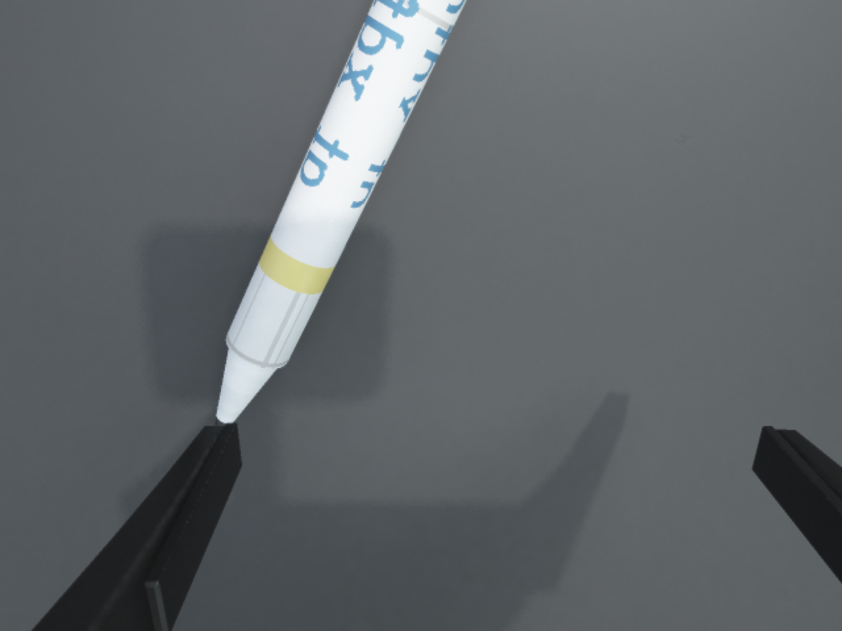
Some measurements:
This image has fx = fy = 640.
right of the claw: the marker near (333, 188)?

No

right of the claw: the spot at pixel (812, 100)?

Yes

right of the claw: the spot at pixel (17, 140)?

No

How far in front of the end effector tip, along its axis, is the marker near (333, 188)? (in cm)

3.4 cm

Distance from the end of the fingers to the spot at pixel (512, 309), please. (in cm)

5.1 cm

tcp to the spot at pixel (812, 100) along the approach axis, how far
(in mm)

48 mm

